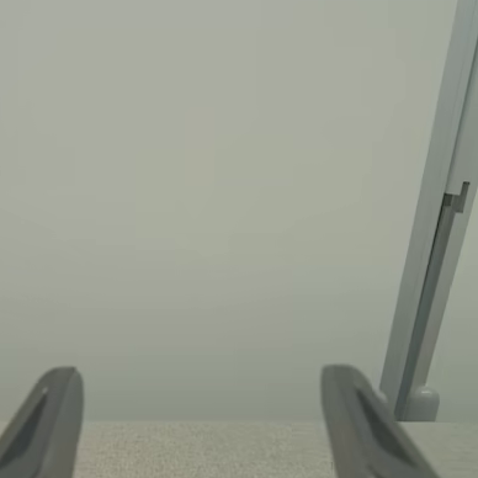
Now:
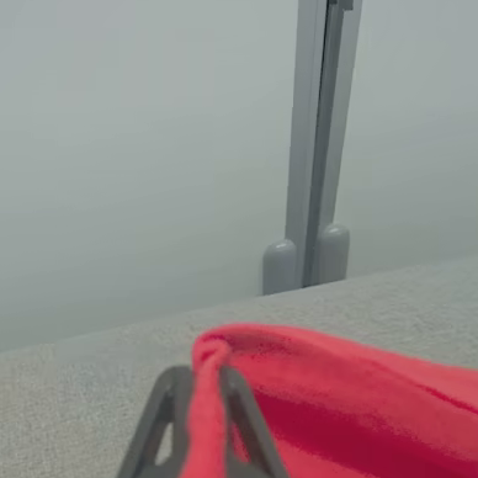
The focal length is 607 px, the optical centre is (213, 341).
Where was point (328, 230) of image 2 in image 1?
[420, 391]
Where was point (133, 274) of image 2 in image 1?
[241, 394]
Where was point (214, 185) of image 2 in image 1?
[325, 333]
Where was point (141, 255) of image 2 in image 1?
[251, 380]
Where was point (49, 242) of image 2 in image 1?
[180, 353]
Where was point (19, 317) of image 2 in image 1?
[138, 411]
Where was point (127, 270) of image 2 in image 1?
[237, 390]
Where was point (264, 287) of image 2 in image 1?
hidden
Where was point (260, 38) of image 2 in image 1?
[383, 224]
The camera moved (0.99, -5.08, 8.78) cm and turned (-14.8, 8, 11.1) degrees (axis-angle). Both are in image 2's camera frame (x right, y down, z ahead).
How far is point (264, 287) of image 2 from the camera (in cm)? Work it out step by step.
Same point in image 1: hidden, so can't triangulate
Estimated depth ≈ 71.9 cm
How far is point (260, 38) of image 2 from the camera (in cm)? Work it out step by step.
Same point in image 1: (383, 224)
Lens distortion: small
With the camera's turn undone = (383, 224) rotated by (14.8, -8, -11.1) degrees = (263, 30)
Disparity in y = 30 − 38 = -8 px, too small to triangulate
Estimated depth ≈ 54.6 cm
